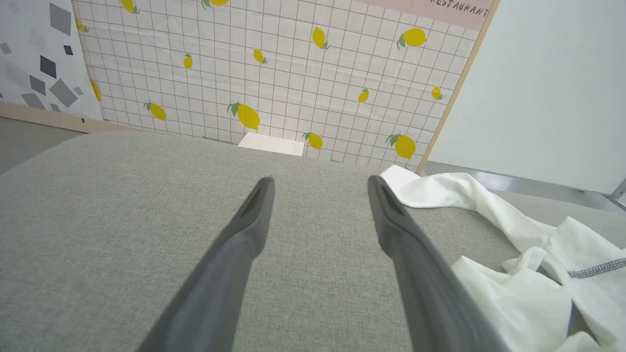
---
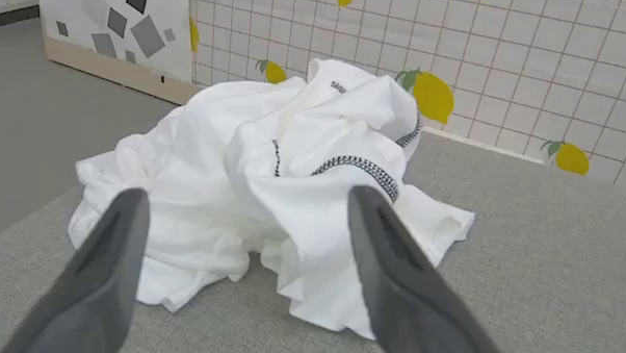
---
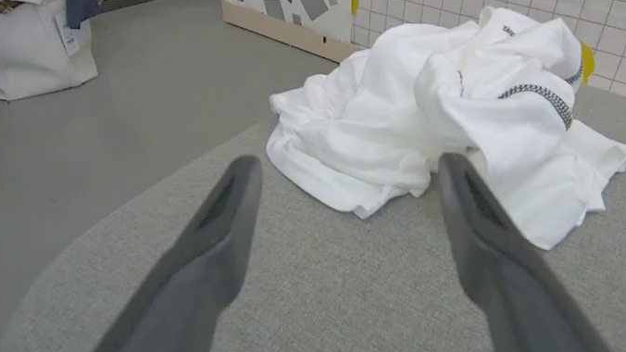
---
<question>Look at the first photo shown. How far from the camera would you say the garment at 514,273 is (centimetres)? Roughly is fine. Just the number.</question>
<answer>20</answer>
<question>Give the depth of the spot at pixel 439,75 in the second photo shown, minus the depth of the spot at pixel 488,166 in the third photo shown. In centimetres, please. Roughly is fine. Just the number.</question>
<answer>76</answer>
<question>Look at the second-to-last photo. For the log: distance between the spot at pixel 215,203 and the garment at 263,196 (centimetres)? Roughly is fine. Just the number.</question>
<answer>6</answer>
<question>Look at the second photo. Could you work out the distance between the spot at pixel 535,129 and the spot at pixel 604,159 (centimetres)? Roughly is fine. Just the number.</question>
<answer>12</answer>
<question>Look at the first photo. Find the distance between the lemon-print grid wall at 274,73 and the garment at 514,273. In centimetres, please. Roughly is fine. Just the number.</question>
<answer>76</answer>
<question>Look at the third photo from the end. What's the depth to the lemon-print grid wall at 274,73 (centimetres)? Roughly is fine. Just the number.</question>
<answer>78</answer>
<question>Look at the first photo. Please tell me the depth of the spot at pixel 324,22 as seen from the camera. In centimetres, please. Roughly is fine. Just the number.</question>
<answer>70</answer>
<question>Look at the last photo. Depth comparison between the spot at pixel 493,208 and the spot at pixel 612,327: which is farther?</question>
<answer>spot at pixel 612,327</answer>
